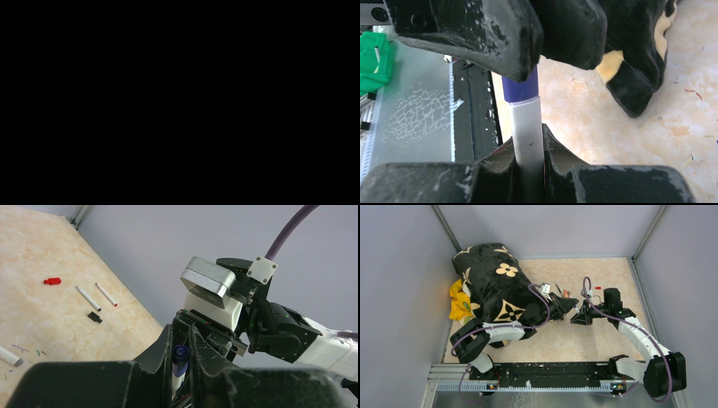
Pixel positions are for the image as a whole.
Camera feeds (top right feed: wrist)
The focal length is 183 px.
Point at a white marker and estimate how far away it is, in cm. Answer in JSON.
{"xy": [527, 122], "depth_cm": 8.2}
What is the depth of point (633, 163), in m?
0.25
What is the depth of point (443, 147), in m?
0.43
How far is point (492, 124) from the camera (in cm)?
38.7
